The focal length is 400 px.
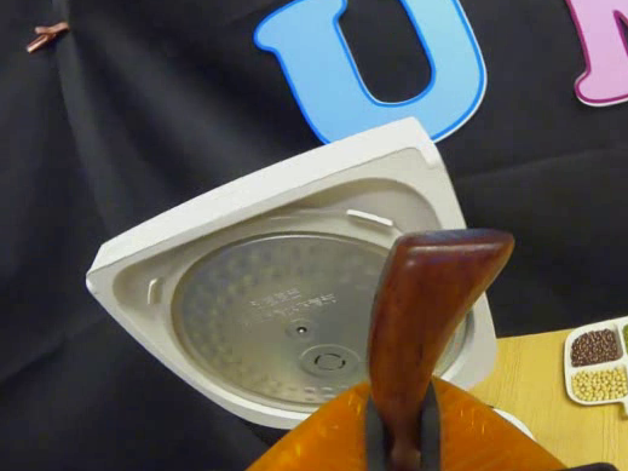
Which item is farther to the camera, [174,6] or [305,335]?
[174,6]

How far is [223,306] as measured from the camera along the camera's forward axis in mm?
250

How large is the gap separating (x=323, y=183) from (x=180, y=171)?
1.973 feet

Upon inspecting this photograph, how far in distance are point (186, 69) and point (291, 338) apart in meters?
0.59

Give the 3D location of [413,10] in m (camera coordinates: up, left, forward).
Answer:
(0.352, -0.121, 0.438)

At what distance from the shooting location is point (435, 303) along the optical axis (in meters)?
0.09

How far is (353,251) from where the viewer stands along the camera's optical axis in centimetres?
20.9

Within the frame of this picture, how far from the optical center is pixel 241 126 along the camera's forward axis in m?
0.64

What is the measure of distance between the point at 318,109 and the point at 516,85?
30.0 centimetres

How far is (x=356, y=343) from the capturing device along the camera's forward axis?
0.26 meters

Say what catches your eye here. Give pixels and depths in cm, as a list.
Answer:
- wooden spoon [415,319]: 9.4 cm

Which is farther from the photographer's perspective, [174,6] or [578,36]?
[174,6]

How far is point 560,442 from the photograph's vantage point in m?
0.31

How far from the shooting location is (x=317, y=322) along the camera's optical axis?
0.828 ft

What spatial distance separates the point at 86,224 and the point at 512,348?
92.8 cm

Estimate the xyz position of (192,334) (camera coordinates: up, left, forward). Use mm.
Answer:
(-81, 90, 262)

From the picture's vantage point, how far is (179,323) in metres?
0.26

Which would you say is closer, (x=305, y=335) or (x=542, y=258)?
(x=305, y=335)
